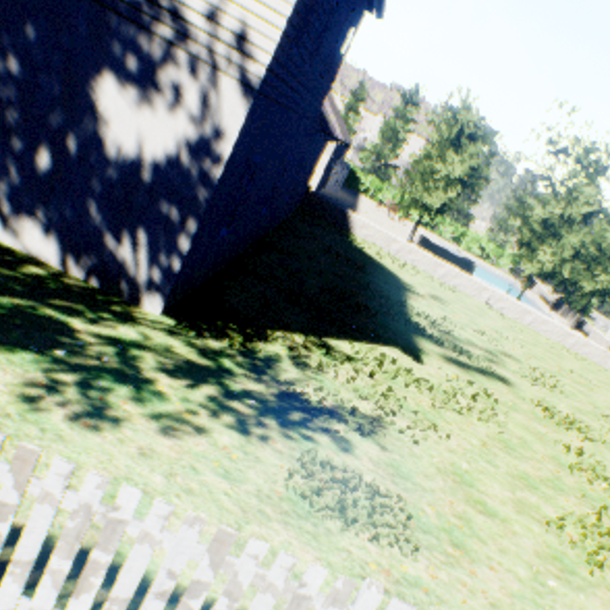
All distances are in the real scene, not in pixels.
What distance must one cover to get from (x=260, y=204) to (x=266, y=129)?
4249mm

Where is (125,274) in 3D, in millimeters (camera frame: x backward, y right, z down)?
(-10329, -2529, -369)

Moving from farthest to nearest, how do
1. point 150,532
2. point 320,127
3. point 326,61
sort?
point 320,127, point 326,61, point 150,532

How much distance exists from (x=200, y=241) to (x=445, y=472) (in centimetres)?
518

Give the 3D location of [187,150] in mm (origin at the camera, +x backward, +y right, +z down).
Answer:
(-9866, -1532, -2076)

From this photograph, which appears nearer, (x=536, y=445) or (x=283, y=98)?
(x=283, y=98)

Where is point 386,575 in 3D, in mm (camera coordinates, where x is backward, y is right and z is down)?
(-6432, 842, 2761)

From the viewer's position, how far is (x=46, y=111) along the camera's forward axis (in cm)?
995

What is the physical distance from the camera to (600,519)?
10.7m

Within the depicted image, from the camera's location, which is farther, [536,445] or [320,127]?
[320,127]

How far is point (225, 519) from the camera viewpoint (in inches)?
245

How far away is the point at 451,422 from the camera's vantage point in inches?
475

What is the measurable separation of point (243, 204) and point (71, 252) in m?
3.99

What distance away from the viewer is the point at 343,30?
16008mm

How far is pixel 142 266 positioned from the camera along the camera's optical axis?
33.7ft

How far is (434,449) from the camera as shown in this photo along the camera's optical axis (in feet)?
34.0

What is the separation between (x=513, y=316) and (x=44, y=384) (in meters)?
27.8

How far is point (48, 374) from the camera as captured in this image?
7.41 m

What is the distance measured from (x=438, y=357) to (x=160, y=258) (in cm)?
852

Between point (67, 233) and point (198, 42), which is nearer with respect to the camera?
point (198, 42)

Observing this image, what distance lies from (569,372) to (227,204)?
17996 mm

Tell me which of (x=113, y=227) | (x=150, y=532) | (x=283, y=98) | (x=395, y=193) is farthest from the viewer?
(x=395, y=193)

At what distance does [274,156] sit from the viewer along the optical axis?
1458 centimetres
